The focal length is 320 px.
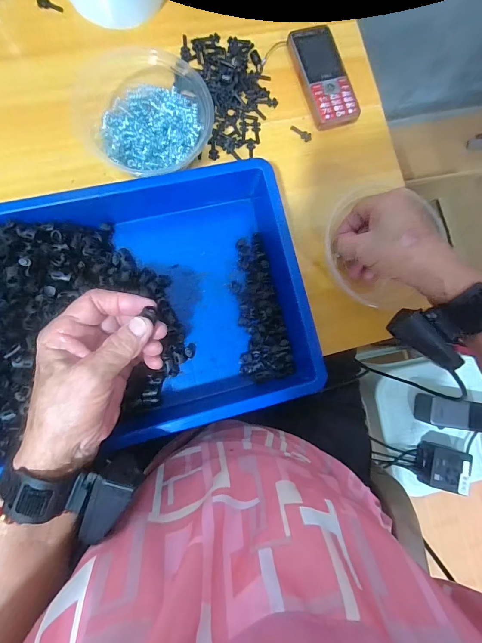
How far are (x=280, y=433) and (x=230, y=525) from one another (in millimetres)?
169

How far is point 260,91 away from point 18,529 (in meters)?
0.509

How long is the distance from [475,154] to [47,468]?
1360mm

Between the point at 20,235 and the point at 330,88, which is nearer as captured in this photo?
the point at 20,235

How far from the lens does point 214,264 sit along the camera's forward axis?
1.247 ft

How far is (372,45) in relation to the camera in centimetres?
68.7

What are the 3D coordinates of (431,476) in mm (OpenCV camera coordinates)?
(347, 281, 580)

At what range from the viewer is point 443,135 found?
1044 millimetres

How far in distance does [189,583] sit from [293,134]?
46.0 centimetres

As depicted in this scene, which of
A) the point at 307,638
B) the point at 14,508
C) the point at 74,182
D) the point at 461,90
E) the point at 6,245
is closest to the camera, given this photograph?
the point at 307,638

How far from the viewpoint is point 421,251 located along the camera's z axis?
29.0cm

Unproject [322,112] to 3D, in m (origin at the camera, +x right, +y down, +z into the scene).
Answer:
(0.101, -0.257, 0.394)

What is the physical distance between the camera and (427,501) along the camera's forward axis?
2.983ft

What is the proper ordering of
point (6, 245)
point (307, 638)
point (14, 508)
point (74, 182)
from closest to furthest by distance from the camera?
point (307, 638)
point (14, 508)
point (6, 245)
point (74, 182)

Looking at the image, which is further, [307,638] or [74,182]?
[74,182]

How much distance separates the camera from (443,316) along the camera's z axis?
0.297 m

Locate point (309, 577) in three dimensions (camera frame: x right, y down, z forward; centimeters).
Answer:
(4.1, 15.2, 19.0)

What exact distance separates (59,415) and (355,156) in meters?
0.434

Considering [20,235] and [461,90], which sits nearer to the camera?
[20,235]

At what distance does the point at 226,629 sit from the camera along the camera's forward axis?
18.2cm

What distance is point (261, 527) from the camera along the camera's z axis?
232mm

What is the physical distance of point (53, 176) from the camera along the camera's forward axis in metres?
0.371

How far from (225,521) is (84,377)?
15.1 centimetres
